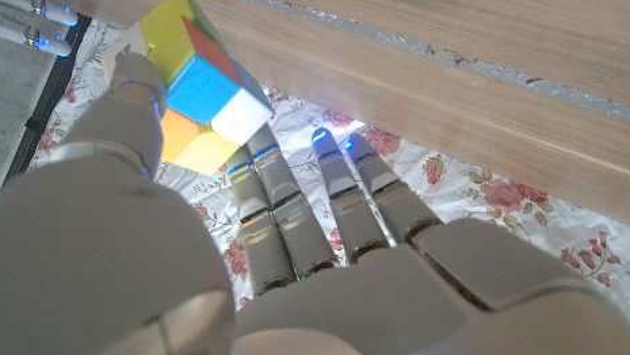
The estimated distance from the cube at (198,81) to the surface at (625,245) is 600 mm.
Given the surface at (625,245) and the cube at (198,81), the farther one from the lens is the surface at (625,245).
The surface at (313,34) lies at a distance from the surface at (367,8) of about 89 mm.
Seen from the camera, the surface at (367,8) lies further off than the surface at (193,21) by about 127 mm.
